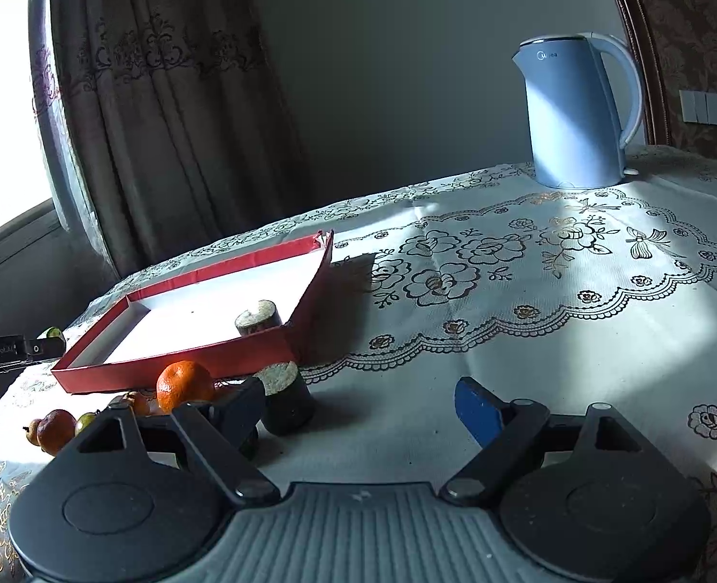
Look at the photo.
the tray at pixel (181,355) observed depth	25cm
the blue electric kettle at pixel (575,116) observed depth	39cm
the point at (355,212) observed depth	60cm
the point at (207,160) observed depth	98cm
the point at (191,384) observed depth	22cm
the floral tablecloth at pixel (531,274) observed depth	27cm
